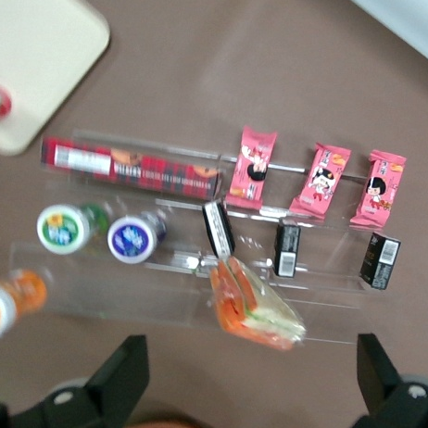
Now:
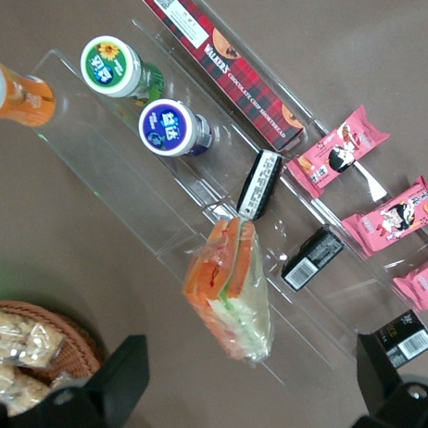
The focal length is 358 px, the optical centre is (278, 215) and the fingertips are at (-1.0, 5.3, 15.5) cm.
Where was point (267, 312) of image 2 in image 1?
[284, 304]
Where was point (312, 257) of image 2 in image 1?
[286, 248]
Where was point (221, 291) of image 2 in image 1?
[245, 311]
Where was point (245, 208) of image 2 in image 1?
[221, 251]
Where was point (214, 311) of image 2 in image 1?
[250, 327]
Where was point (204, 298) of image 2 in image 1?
[238, 324]
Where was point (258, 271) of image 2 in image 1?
[258, 283]
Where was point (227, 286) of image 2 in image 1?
[246, 306]
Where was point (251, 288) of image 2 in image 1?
[261, 296]
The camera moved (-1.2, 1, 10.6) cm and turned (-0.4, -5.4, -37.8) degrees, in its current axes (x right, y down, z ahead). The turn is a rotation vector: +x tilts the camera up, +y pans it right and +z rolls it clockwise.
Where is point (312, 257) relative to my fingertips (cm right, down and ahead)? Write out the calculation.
Match in image 1: (286, 248)
Lens distortion: small
Without the rotation = (286, 248) rotated by (0.4, 5.4, 37.8) degrees = (296, 254)
Parallax in x = 296 - 312 = -16 px
Pixels from centre = 296 - 278 = 18 px
Depth = (focal length * move right - pixels from centre * move ahead) / parallax = (358 * (-1.2) - 18 * 10.6) / (-16) = (-429.6 - 190.8) / (-16) = -620.4 / (-16) = 38.8 cm
Right of the camera = (x - centre x) * depth / focal length = (312 - 278) * 38.8 / 358 = 3.7 cm
Down from the camera = (y - centre y) * depth / focal length = (257 - 215) * 38.8 / 358 = 4.6 cm
Offset = (right, down, depth) - fingertips = (3.7, 4.6, 38.8) - (-1.0, 5.3, 15.5) = (4.7, -0.7, 23.3) cm
Would the fingertips close on that exact spot? no
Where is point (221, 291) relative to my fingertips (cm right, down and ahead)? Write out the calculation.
Match in image 1: (245, 311)
Lens distortion: small, but the point shifts too little to triangulate reliably
Estimated depth ≈ 27.7 cm
Right of the camera = (x - centre x) * depth / focal length = (221 - 278) * 27.7 / 358 = -4.4 cm
Down from the camera = (y - centre y) * depth / focal length = (291 - 215) * 27.7 / 358 = 5.9 cm
Offset = (right, down, depth) - fingertips = (-4.4, 5.9, 27.7) - (-1.0, 5.3, 15.5) = (-3.4, 0.6, 12.2) cm
Would the fingertips close on that exact spot? no
